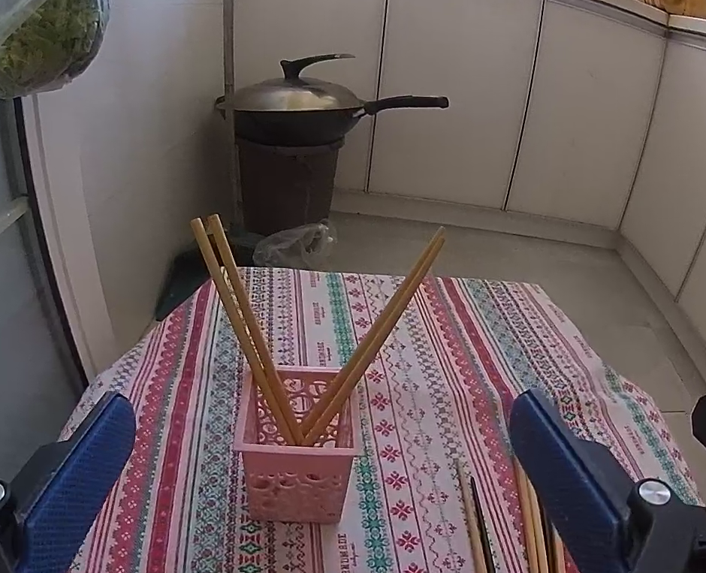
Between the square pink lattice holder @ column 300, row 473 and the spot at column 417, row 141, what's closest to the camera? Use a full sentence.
Out of the square pink lattice holder @ column 300, row 473 and the spot at column 417, row 141, closest to the camera is the square pink lattice holder @ column 300, row 473.

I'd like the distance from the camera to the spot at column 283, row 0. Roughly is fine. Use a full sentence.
The scene depth at the spot at column 283, row 0 is 997mm.

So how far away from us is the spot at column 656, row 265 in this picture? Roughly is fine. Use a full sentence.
The camera sees the spot at column 656, row 265 at a depth of 1080mm.

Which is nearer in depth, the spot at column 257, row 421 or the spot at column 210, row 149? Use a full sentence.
Of the spot at column 257, row 421 and the spot at column 210, row 149, the one in front from the camera's view is the spot at column 257, row 421.

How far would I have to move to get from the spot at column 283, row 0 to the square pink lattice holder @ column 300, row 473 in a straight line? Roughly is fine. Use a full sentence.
The segment joining the spot at column 283, row 0 and the square pink lattice holder @ column 300, row 473 has a length of 1113mm.

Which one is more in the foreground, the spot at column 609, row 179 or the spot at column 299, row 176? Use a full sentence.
For the spot at column 609, row 179 versus the spot at column 299, row 176, closer to the camera is the spot at column 299, row 176.

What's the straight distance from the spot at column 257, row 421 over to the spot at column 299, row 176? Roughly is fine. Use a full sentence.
The estimated distance from the spot at column 299, row 176 to the spot at column 257, row 421 is 767mm.

